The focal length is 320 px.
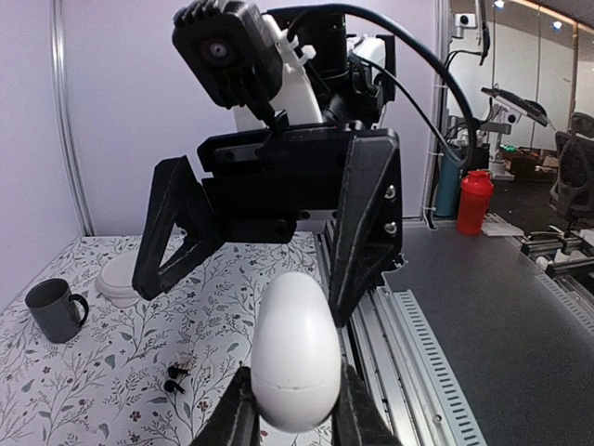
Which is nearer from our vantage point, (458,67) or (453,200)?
(458,67)

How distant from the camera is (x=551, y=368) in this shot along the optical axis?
0.35 metres

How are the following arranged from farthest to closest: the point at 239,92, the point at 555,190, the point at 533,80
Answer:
the point at 533,80
the point at 555,190
the point at 239,92

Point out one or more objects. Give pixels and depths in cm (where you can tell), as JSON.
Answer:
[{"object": "metal rail", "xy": [409, 372]}, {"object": "grey mug", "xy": [54, 309], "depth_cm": 40.2}, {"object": "white egg-shaped charging case", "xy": [297, 353], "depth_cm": 7.1}]

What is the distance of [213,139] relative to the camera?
7.17 inches

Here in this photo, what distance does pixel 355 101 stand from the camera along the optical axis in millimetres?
263

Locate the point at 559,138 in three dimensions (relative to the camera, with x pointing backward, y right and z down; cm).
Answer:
(-188.1, 214.0, -64.6)

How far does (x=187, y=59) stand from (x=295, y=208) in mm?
104

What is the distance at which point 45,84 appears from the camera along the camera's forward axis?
615 mm

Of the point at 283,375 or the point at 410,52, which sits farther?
the point at 410,52

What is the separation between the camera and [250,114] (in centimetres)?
17.1

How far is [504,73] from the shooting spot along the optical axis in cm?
325.2

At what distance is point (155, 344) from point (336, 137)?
18.35 inches

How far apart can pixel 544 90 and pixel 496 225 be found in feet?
13.92

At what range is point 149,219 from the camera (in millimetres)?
150

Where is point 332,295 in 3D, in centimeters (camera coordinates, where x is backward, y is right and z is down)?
(-10.5, 1.3, 2.6)

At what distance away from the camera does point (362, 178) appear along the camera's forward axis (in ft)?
0.41

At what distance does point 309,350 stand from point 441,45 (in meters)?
0.84
